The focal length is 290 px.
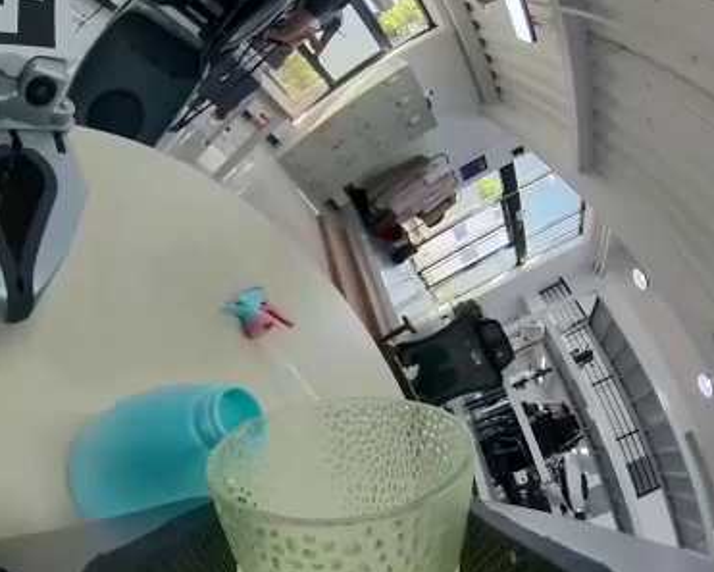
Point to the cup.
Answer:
(341, 526)

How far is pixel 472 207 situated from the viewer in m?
5.487

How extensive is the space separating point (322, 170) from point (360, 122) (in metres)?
0.778

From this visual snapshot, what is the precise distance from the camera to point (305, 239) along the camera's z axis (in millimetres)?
3046

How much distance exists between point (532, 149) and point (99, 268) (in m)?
4.168

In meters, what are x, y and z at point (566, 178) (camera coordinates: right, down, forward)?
(2.204, -1.247, 2.783)

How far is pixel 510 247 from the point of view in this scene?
6.287 metres

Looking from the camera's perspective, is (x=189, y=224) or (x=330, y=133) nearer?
(x=189, y=224)

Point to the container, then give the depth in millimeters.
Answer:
[149,445], 94 millimeters

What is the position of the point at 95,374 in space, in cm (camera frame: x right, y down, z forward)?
(-18.1, 5.1, 15.0)

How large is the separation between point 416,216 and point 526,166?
2339mm

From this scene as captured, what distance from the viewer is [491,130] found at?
4.323 m

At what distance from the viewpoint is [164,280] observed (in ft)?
0.835

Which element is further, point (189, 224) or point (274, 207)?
point (274, 207)

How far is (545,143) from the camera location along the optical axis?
3.057 metres

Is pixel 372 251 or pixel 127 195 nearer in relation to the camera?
pixel 127 195

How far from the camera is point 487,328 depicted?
5.794 ft

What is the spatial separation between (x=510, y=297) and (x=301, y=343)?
24.790 feet

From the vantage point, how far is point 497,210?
559.4 cm
